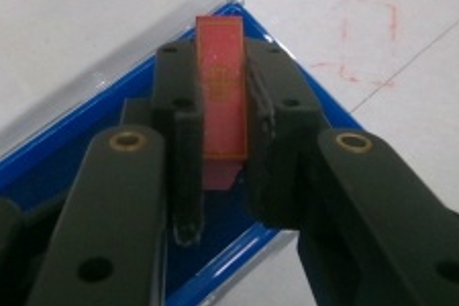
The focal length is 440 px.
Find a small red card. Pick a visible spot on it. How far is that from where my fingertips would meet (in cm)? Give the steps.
Where the fingertips would meet: at (205, 99), depth ≈ 10.8 cm
Small red card: at (223, 82), depth ≈ 10.9 cm
Ahead = object depth − fingertip depth = 10.9 − 10.8 = 0.1 cm
Right of the fingertips ≈ 0.5 cm
Down from the fingertips ≈ -0.4 cm
Total distance = √(ahead² + right² + down²) = √(0.1² + 0.5² + (-0.4)²) = 0.6 cm
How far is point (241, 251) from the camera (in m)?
0.15
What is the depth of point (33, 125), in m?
0.18
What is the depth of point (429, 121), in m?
0.19
